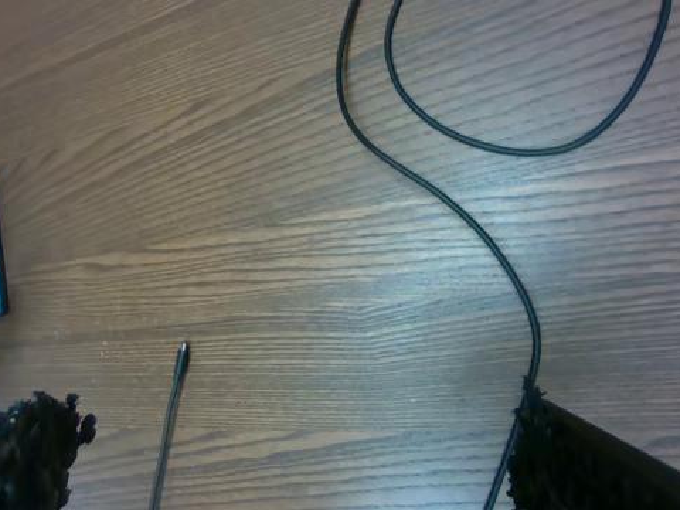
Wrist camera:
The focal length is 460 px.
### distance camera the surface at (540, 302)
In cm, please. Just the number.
30.7

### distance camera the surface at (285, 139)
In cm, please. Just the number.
36.8

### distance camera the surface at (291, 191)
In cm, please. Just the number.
36.5

